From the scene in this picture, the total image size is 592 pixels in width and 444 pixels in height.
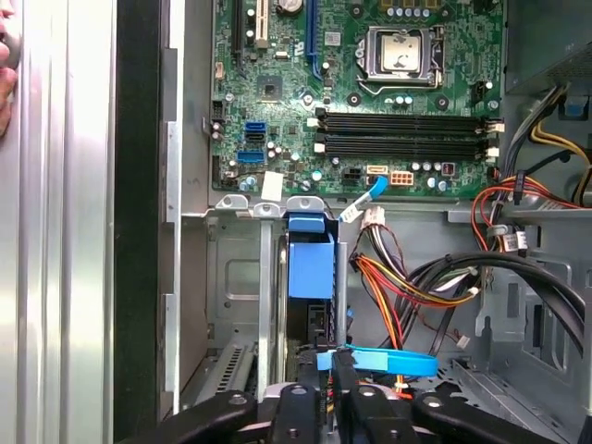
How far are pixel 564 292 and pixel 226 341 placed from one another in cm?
25.9

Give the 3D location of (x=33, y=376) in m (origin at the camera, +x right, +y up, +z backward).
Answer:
(-0.244, -0.140, -0.336)

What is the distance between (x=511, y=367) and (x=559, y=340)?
54 millimetres

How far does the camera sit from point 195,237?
0.949 feet

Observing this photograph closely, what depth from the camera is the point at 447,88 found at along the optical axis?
31.4cm

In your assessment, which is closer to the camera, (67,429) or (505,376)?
(505,376)

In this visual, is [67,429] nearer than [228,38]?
No

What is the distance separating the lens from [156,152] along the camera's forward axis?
0.517 feet

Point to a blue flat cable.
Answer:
(379, 362)

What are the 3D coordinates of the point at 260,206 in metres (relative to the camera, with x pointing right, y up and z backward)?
(-0.017, 0.009, -0.174)

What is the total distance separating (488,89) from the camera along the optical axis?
312 mm

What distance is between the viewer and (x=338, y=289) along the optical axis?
186 mm

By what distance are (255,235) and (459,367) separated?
21.4 centimetres

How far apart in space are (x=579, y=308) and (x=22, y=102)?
458mm

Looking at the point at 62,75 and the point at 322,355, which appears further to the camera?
the point at 62,75

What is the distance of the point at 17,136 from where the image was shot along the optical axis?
33.0 centimetres

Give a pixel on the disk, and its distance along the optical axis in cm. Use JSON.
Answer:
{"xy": [310, 264], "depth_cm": 17.6}

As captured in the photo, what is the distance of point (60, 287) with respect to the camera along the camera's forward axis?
33.3 centimetres

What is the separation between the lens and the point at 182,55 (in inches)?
6.45
